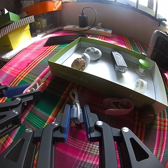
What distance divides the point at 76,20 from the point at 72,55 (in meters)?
0.448

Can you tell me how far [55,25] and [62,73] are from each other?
54.1 centimetres

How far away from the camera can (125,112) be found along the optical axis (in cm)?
11.5

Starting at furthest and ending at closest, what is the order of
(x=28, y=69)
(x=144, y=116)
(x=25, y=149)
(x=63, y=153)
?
(x=28, y=69) > (x=144, y=116) > (x=63, y=153) > (x=25, y=149)

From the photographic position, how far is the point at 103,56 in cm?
22.2

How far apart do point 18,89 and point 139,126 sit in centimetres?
21.4

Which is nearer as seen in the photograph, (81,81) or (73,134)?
(73,134)

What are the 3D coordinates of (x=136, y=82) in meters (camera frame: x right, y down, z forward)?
(0.109, -0.003, 0.151)

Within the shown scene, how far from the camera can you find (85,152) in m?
0.085

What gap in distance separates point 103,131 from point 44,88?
0.391 feet

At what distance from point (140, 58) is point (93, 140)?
0.233 metres

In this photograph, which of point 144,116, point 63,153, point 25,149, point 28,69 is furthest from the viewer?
point 28,69

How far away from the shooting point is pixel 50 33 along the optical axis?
39.5 cm

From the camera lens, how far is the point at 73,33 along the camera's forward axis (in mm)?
371

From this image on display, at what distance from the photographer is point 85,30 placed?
0.363 meters

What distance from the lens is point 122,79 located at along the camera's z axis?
0.171 metres

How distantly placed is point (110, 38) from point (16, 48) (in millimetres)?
449

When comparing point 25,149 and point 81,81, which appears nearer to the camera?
point 25,149

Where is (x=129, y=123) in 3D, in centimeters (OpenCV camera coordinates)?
(7.4, 6.2, 11.2)

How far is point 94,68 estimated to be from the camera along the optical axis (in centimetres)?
18.7

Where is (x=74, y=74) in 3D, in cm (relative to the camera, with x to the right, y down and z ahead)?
(-1.5, -1.6, 13.8)

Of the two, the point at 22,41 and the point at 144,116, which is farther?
the point at 22,41

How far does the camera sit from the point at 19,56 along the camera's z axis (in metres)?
0.228
